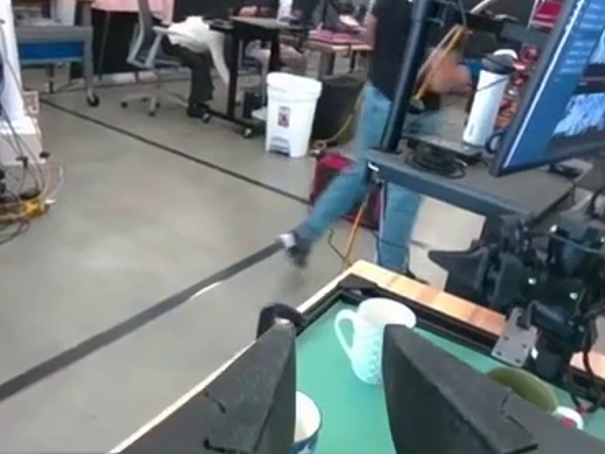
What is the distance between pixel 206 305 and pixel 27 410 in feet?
2.768

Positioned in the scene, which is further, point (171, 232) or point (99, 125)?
point (99, 125)

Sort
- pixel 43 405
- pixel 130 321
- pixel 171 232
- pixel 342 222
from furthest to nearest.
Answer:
1. pixel 342 222
2. pixel 171 232
3. pixel 130 321
4. pixel 43 405

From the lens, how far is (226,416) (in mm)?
65

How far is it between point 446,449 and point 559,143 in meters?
1.243

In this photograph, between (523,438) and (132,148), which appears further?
(132,148)

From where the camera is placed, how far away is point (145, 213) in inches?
120.95

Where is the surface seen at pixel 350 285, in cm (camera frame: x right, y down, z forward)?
(9.0, 11.0, 99.7)

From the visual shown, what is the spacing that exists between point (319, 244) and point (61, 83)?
335.0 cm

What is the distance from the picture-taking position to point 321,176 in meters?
3.406

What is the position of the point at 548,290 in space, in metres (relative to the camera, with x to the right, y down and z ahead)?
(0.338, 0.088, 0.733)

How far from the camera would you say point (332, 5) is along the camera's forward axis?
195.02 inches

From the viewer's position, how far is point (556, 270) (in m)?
0.726

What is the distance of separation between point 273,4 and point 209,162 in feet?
4.957

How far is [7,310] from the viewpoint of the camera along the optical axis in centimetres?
210.9

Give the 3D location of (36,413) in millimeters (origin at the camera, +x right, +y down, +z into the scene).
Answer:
(-855, 600, 1658)

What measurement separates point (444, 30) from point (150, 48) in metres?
4.421

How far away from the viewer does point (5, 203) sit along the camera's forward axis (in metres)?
2.843

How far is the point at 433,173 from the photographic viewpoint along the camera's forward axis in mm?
1277

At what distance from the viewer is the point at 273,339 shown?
0.095 m

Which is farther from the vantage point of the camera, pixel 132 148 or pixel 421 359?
pixel 132 148

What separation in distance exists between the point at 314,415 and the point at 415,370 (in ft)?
1.657

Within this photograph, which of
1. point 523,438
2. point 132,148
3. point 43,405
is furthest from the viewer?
point 132,148
